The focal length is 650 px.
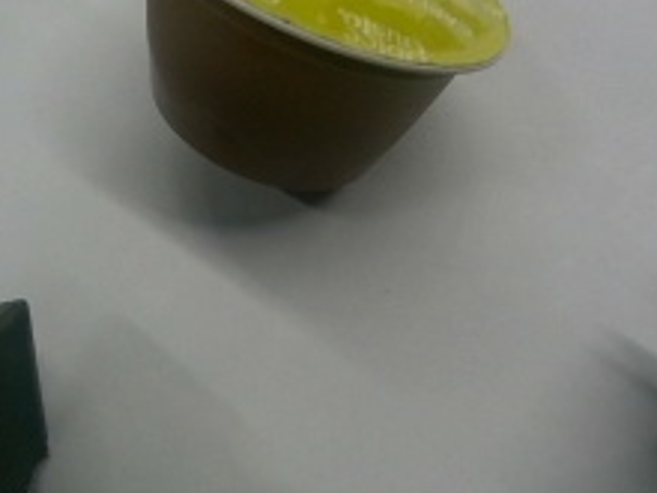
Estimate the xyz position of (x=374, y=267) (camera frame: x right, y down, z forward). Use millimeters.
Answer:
(7, 4, 107)

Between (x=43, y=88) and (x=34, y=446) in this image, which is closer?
(x=34, y=446)

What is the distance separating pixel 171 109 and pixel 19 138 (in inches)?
1.60

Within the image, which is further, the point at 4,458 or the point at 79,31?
the point at 79,31

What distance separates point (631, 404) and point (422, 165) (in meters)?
0.051

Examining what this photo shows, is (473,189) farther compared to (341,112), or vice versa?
(473,189)

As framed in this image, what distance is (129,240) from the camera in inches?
4.21

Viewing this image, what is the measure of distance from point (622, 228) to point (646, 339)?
0.064 ft

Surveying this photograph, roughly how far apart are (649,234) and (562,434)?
0.126 feet

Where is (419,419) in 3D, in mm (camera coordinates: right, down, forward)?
(14, 26, 97)

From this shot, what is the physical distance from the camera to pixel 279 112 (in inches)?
3.24

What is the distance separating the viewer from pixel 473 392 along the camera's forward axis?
0.099 meters

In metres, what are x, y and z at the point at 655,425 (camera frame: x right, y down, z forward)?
(0.049, 0.027, 0.098)

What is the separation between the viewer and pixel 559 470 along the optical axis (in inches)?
3.72

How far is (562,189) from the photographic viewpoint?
4.50 inches

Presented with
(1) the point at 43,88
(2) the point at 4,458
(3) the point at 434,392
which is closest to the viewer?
(2) the point at 4,458

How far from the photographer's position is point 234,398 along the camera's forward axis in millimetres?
97

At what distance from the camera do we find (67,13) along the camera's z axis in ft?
0.414

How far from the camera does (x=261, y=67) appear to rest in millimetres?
77

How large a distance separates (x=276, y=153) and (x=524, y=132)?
5.2cm

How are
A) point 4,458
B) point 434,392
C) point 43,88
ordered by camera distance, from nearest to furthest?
1. point 4,458
2. point 434,392
3. point 43,88

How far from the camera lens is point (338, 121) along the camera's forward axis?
84 mm

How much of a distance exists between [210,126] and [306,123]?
0.014m
